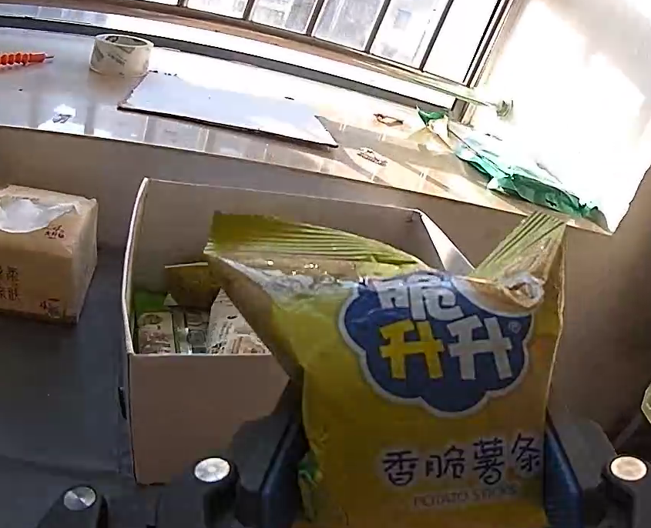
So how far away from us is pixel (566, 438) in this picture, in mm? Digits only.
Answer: 82
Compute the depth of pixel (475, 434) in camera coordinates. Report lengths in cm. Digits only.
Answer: 8.6
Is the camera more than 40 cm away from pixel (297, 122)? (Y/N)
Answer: Y
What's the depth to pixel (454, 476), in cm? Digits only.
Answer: 8.6
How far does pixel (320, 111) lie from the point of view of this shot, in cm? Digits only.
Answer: 76.0
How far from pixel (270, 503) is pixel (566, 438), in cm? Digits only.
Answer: 5.9
